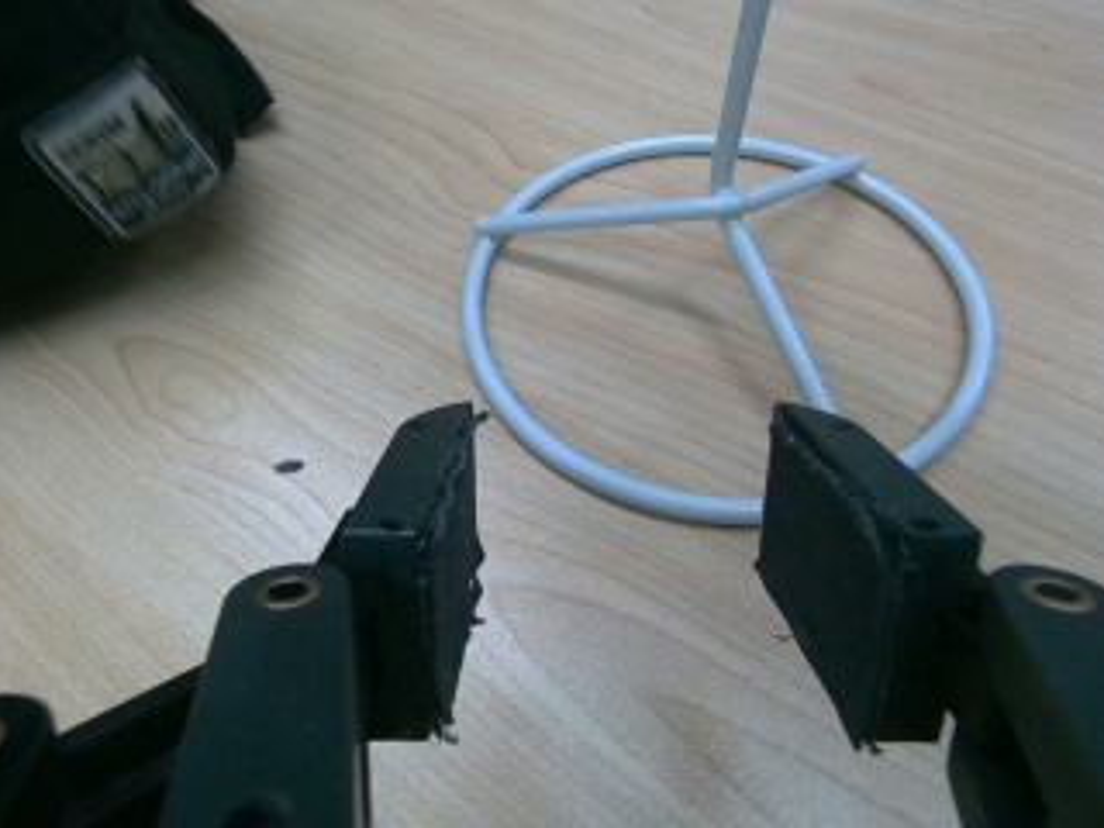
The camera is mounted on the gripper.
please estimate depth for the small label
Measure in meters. 0.18
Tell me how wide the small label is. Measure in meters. 0.03
